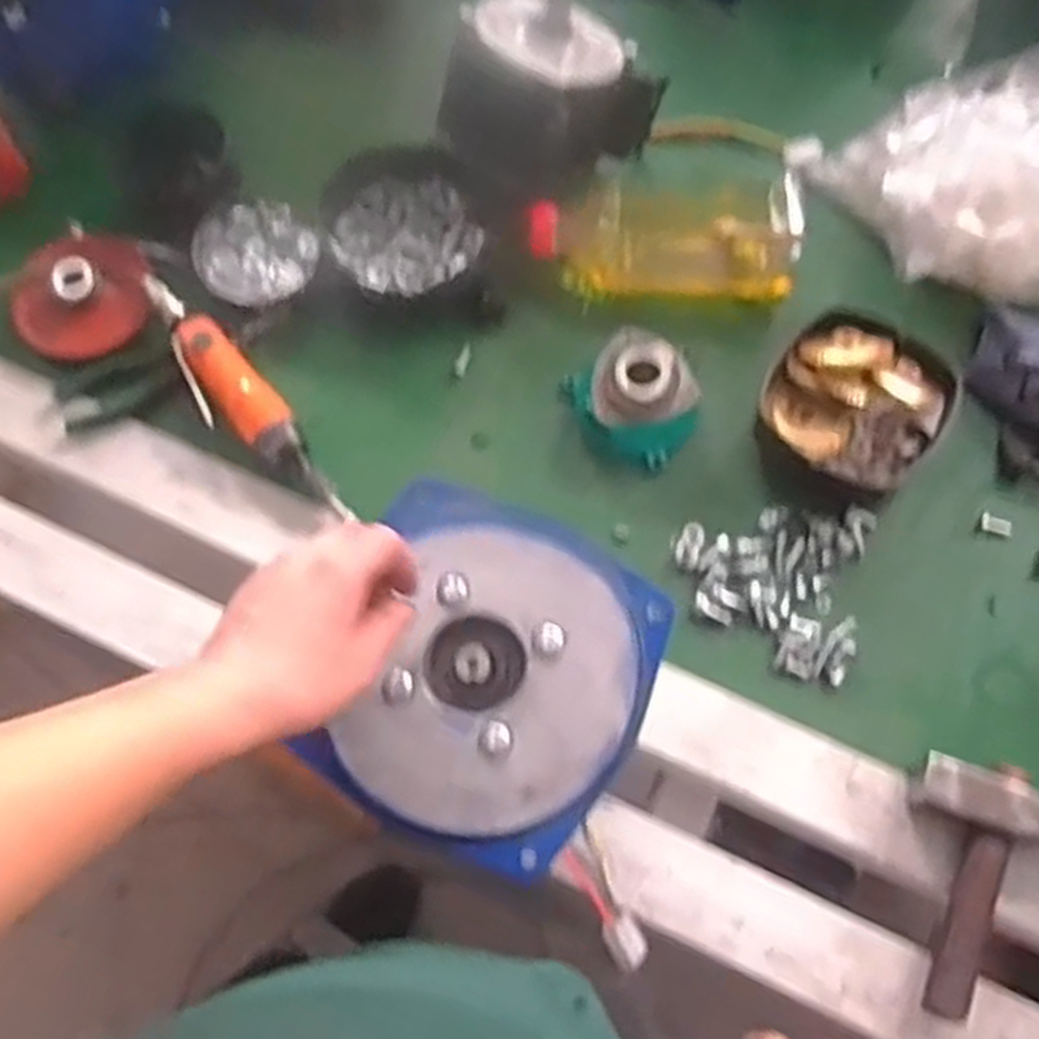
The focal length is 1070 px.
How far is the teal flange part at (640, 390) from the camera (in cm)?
84.8
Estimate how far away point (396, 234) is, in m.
0.869
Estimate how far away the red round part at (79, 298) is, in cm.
88.0
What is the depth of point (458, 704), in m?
0.618
